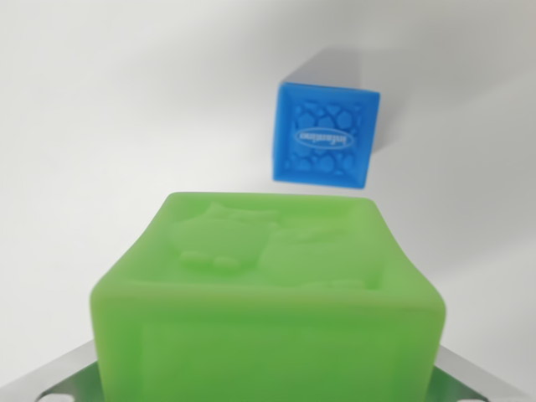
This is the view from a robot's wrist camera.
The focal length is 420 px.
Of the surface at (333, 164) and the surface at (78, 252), the surface at (78, 252) is lower.
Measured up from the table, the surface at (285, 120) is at 48mm.
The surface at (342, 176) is 49mm above the table.
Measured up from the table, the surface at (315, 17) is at 0mm.
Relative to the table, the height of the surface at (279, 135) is 48mm.
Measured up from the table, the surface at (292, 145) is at 48mm.
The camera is 281mm above the table.
